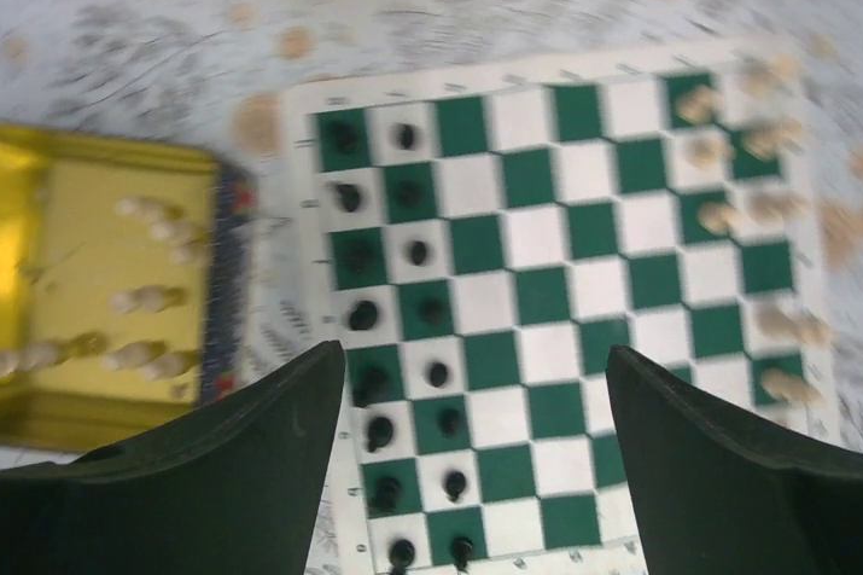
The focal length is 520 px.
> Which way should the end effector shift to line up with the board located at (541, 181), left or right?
right
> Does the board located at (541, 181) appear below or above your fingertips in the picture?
above
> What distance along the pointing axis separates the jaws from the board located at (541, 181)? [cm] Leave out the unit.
18.1
